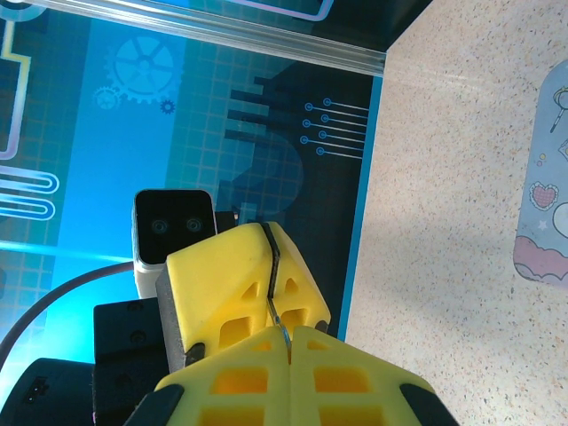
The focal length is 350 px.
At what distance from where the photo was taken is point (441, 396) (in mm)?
375

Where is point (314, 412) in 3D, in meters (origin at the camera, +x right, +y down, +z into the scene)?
(0.005, 0.032, 0.056)

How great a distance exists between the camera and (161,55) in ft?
2.352

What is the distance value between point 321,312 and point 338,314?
0.693 metres

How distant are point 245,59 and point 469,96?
49.3 centimetres

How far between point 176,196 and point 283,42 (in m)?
0.647

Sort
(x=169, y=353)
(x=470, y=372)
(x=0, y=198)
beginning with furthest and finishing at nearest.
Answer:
(x=0, y=198) → (x=470, y=372) → (x=169, y=353)

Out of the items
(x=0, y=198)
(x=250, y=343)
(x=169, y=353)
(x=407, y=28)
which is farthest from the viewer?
(x=0, y=198)

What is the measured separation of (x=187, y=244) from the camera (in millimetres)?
186

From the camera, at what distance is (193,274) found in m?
0.107

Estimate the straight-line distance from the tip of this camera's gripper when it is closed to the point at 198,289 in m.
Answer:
0.032

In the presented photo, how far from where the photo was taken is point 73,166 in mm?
696

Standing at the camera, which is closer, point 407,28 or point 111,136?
point 407,28

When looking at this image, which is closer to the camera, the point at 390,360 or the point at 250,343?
the point at 250,343

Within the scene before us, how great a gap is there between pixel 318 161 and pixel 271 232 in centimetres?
67.8

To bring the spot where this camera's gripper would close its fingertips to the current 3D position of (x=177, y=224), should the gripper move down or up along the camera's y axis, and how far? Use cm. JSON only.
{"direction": "up", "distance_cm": 3.1}

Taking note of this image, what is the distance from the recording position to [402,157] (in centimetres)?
55.8

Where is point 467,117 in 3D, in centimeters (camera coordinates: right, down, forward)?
(21.3, -11.6, 40.4)

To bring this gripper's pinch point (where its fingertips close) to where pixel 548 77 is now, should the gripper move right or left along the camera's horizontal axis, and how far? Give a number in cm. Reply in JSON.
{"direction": "right", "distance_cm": 15.8}

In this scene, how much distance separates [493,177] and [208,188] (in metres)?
0.540

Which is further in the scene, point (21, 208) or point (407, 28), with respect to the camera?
point (21, 208)

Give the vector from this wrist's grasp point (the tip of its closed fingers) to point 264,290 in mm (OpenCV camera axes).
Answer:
(-8, -13, 10)

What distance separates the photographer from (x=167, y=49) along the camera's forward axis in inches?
28.27

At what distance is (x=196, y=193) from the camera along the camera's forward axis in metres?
0.200

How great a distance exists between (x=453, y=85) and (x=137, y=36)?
61.9cm

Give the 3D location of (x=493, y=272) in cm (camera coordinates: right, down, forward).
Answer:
(19.9, 5.3, 32.8)

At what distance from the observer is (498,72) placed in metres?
0.363
